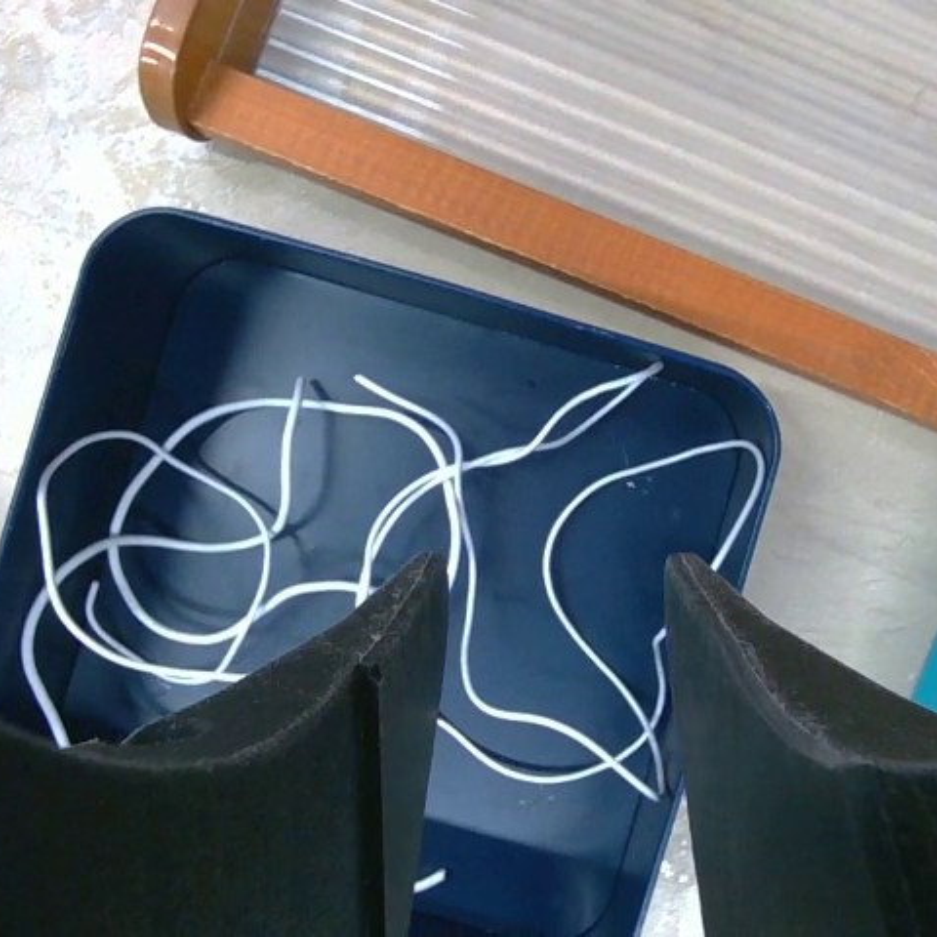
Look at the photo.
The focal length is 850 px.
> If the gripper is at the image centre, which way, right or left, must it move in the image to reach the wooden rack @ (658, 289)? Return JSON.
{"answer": "right"}
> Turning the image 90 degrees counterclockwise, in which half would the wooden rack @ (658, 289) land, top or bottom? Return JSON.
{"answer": "top"}
